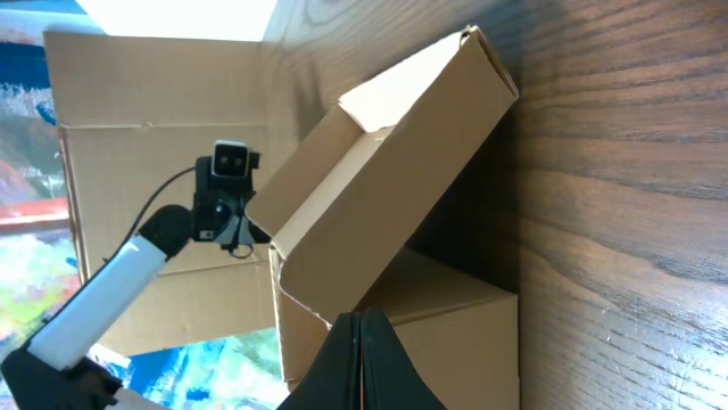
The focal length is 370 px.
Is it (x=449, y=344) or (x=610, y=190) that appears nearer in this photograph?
(x=610, y=190)

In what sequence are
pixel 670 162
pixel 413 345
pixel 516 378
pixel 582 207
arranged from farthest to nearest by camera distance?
1. pixel 516 378
2. pixel 413 345
3. pixel 582 207
4. pixel 670 162

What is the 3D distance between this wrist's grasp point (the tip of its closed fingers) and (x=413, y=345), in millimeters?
83

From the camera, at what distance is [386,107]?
275 mm

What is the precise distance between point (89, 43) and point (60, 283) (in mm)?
580

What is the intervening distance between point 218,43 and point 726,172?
1.036 metres

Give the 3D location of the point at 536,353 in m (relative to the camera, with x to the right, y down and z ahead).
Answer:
(0.086, 0.074, 0.180)

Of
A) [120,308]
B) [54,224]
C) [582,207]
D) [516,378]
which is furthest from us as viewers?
[54,224]

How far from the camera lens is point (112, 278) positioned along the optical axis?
1.569ft

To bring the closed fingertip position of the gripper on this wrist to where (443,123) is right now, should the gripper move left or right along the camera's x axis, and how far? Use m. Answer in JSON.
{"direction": "right", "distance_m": 0.035}

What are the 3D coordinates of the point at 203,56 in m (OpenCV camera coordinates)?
(-0.399, -0.372, 0.930)

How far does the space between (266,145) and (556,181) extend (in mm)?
930

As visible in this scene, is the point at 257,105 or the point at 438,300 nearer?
the point at 438,300

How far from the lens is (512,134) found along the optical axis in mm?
179

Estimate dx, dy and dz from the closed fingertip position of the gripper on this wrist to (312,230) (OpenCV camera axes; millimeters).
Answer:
(-18, -25, 41)

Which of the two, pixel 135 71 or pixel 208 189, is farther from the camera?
pixel 135 71

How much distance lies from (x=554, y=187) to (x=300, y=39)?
1.600 feet

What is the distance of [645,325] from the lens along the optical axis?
130 millimetres

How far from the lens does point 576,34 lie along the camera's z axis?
0.142 m

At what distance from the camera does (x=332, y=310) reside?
14.6 centimetres

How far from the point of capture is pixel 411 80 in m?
0.221

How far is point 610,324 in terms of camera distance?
0.142 m

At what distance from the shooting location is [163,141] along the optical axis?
0.926 metres

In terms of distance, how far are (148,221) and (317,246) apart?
1.461ft

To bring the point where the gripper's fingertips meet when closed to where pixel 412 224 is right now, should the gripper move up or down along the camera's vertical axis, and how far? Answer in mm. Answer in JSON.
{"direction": "up", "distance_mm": 26}

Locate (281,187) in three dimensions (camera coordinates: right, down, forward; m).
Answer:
(-0.070, -0.014, 0.326)

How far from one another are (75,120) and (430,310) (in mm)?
1021
